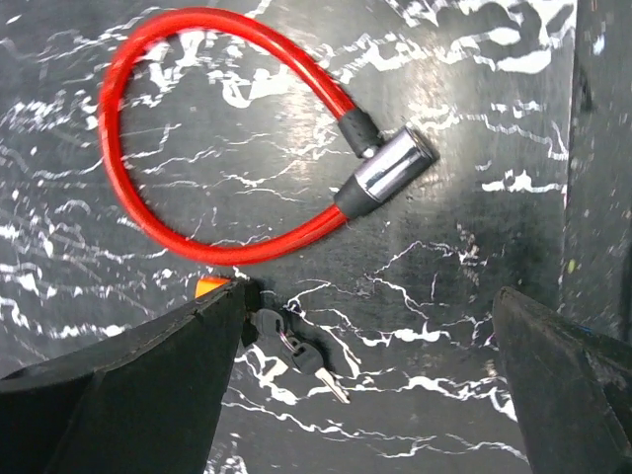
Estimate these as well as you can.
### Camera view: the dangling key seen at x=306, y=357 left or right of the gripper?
Going by the photo, left.

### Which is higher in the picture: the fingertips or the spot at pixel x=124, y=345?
The fingertips are higher in the picture.

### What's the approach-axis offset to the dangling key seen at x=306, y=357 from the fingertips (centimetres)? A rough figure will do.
The dangling key seen at x=306, y=357: 4 centimetres.

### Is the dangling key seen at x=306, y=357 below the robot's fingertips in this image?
Yes.

